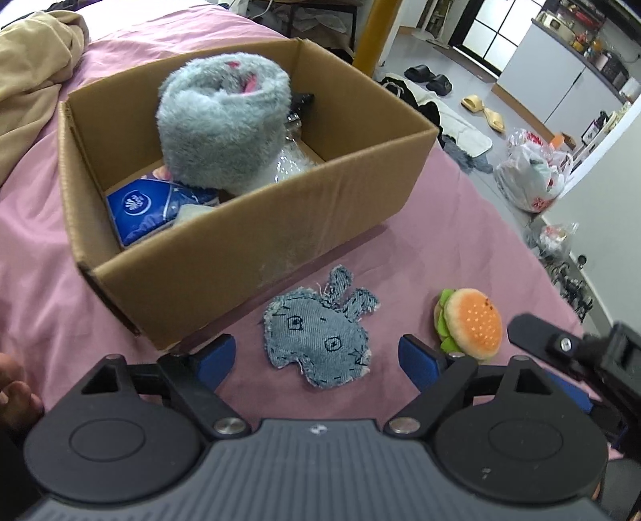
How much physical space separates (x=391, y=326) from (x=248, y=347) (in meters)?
0.092

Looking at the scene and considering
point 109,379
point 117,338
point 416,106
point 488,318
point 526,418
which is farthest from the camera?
point 416,106

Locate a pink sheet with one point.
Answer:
[36, 289]

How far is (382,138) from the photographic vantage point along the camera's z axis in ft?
0.629

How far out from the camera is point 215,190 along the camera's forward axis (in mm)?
182

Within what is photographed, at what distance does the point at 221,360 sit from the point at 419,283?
0.493 feet

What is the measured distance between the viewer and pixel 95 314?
14.6 centimetres

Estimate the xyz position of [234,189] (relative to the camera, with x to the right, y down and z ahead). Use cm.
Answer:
(-5.0, -4.8, 17.1)

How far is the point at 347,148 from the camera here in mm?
223

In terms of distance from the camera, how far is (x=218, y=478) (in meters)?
0.043

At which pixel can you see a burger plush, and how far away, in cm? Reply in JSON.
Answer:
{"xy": [471, 329], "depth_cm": 17.4}

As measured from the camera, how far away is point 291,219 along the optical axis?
12.7 centimetres

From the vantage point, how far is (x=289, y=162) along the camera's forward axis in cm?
19.1

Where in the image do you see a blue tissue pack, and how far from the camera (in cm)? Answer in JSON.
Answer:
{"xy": [148, 209], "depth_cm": 16.4}

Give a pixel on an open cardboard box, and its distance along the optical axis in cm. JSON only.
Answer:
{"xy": [257, 241], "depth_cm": 12.1}

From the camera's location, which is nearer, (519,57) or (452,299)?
(452,299)

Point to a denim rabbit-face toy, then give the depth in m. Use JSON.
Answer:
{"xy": [319, 339], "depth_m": 0.159}

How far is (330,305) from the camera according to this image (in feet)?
0.576

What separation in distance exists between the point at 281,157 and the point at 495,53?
9.534ft

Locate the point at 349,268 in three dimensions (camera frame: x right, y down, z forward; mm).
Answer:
(22, 0, 203)

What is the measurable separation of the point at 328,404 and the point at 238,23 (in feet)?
1.839

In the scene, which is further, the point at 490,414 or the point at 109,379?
the point at 109,379

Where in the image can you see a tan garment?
(36,68)
